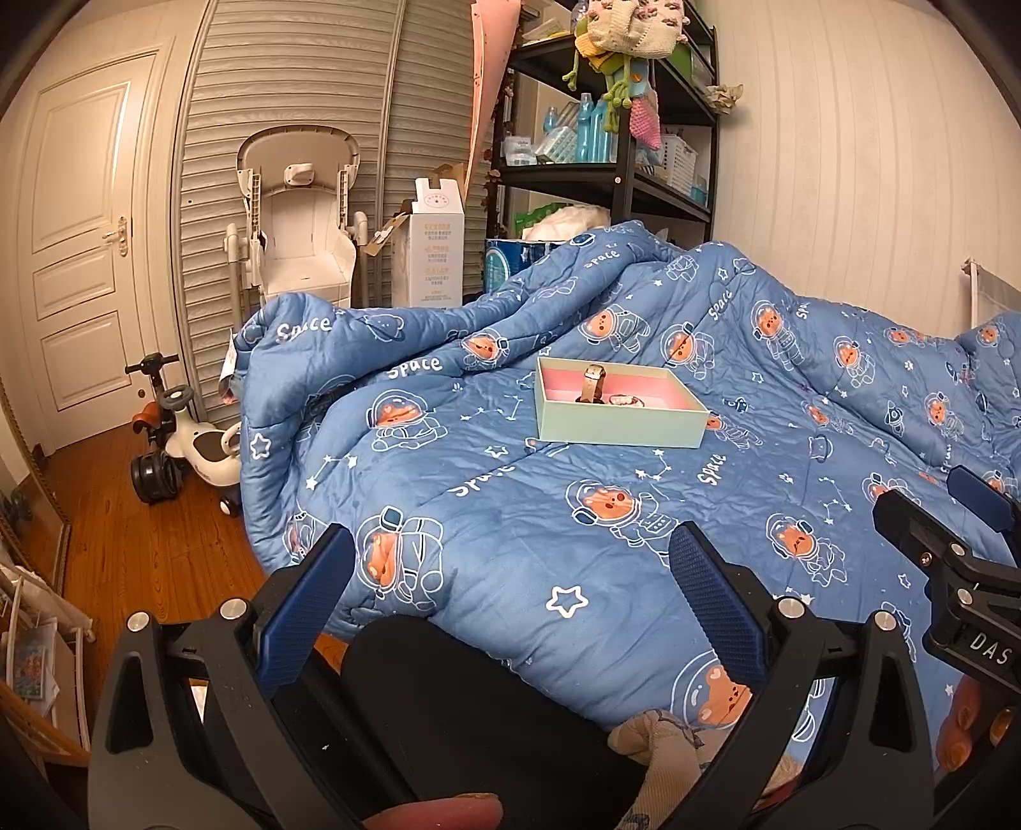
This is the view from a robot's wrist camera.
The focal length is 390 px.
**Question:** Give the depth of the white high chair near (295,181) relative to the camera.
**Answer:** 104.3 cm.

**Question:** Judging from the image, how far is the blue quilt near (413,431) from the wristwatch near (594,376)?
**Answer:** 22.9 cm.

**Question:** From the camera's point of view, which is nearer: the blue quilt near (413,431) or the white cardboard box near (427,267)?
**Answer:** The blue quilt.

